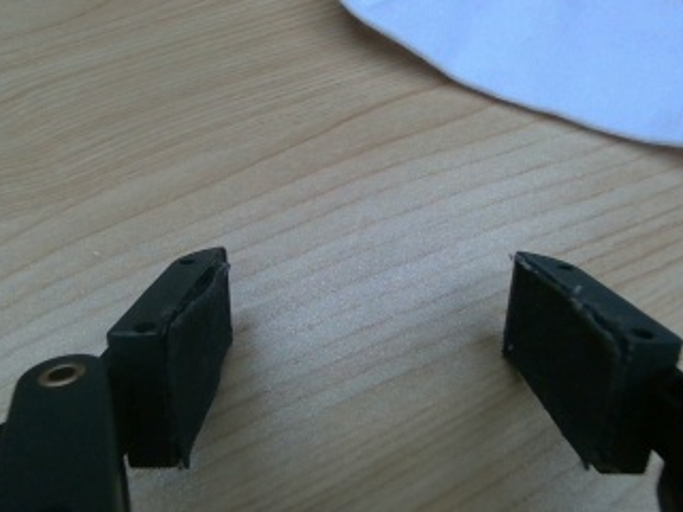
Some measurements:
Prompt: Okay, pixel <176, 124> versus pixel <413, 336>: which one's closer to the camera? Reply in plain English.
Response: Should be pixel <413, 336>.

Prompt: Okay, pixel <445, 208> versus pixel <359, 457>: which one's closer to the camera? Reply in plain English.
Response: Should be pixel <359, 457>.

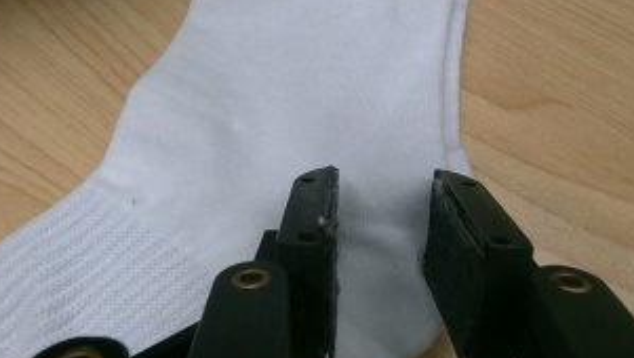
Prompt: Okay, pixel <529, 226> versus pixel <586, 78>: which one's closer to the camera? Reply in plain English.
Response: Should be pixel <529, 226>.

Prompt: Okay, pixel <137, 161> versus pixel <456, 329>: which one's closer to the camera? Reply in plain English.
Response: Should be pixel <456, 329>.

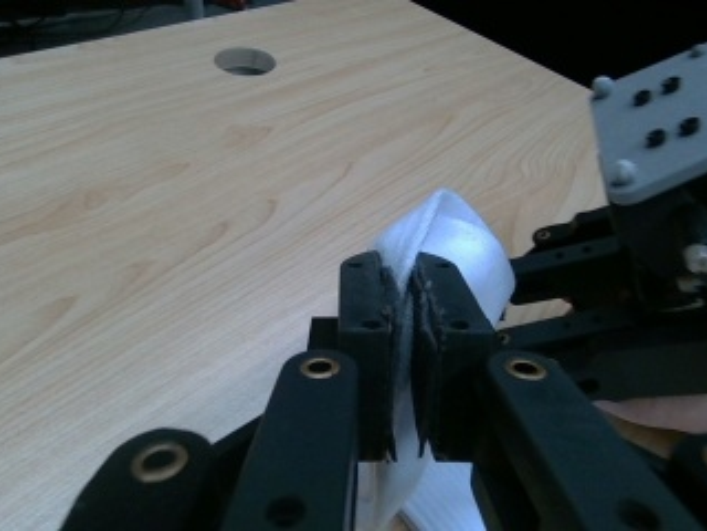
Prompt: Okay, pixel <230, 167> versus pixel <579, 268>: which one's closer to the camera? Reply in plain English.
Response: Should be pixel <579, 268>.

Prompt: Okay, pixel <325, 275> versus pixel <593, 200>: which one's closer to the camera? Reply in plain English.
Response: Should be pixel <325, 275>.

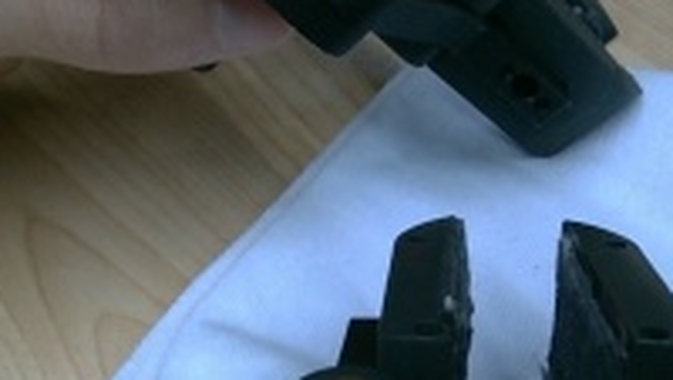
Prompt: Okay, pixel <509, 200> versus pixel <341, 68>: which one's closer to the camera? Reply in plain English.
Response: Should be pixel <509, 200>.

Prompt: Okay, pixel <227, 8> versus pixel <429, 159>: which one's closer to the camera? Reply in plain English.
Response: Should be pixel <227, 8>.

